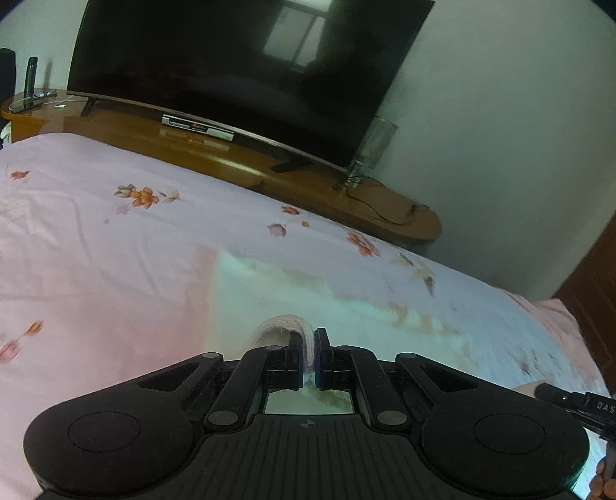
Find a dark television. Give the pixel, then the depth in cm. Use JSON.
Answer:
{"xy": [246, 73], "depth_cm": 74.1}

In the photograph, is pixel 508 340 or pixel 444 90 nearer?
pixel 508 340

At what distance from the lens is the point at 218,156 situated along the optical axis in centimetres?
81.9

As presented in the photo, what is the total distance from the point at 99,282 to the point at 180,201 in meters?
0.202

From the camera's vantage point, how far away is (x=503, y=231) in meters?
1.294

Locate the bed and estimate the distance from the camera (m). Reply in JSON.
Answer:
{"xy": [96, 239], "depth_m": 0.284}

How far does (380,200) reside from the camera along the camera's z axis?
1.041m

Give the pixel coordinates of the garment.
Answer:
(308, 340)

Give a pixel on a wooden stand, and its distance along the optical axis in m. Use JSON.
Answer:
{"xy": [366, 208], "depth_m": 0.923}

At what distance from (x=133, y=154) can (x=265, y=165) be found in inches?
18.40

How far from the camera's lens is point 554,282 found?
58.18 inches

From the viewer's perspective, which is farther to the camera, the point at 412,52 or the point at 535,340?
the point at 412,52

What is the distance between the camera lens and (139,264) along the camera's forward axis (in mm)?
292

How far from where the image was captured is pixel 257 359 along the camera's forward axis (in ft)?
0.313

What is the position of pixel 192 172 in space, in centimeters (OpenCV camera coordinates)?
(-21.6, -17.4, 49.0)

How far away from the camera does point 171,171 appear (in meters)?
0.463

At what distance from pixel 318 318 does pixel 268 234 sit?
168 millimetres

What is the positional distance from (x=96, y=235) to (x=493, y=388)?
0.394 metres

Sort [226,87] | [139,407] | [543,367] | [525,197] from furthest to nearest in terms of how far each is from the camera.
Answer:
1. [525,197]
2. [226,87]
3. [543,367]
4. [139,407]

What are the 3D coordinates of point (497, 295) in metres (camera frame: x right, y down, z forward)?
(0.509, 0.080, 0.649)

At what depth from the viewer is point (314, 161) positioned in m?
0.963
